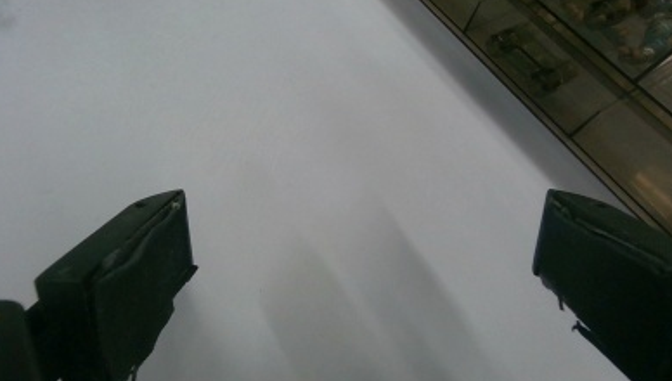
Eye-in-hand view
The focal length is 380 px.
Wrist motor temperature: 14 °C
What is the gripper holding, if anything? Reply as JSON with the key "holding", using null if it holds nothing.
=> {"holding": null}
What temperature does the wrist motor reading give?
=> 14 °C
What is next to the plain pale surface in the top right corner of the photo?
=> A brownish, glassy-looking area divided by dark lines is next to the pale surface.
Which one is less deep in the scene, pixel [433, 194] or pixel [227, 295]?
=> Pixel [227, 295].
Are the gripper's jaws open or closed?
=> The gripper's jaws are open, with a wide gap between them.
